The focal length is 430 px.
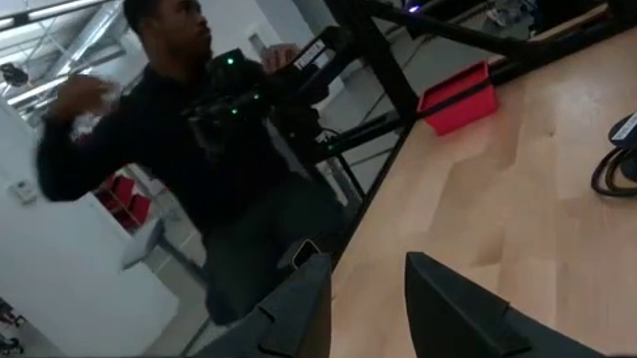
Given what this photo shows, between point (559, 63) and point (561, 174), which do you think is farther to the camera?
point (559, 63)

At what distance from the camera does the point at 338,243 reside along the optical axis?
21.56 inches

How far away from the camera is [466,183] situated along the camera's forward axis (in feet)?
1.595

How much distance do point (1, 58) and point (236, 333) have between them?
461.0 cm

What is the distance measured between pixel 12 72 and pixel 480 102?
14.366 feet

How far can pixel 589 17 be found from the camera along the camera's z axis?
2.158 ft

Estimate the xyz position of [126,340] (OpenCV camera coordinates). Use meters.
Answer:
(-1.139, 0.960, 2.508)

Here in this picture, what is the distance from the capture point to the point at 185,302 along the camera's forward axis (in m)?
2.897

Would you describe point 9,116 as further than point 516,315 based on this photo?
Yes

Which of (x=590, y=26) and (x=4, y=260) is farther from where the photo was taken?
(x=4, y=260)

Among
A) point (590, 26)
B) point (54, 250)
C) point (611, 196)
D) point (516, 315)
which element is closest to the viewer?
point (516, 315)

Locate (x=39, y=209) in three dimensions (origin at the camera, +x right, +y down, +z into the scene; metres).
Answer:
(-1.526, 0.170, 2.360)

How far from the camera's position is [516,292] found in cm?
30.7

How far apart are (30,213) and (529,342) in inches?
108.98

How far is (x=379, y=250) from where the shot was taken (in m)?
0.476

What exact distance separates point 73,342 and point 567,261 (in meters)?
2.652

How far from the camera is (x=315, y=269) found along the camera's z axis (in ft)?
0.300

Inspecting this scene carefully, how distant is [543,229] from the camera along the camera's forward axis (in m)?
0.347

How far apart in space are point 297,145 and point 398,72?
286 mm

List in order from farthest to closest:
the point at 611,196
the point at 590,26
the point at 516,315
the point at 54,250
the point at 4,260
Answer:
1. the point at 54,250
2. the point at 4,260
3. the point at 590,26
4. the point at 611,196
5. the point at 516,315

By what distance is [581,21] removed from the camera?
26.10 inches

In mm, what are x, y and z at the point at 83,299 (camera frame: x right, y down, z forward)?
(-1323, 682, 2395)

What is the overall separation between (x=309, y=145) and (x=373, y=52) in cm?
26.3
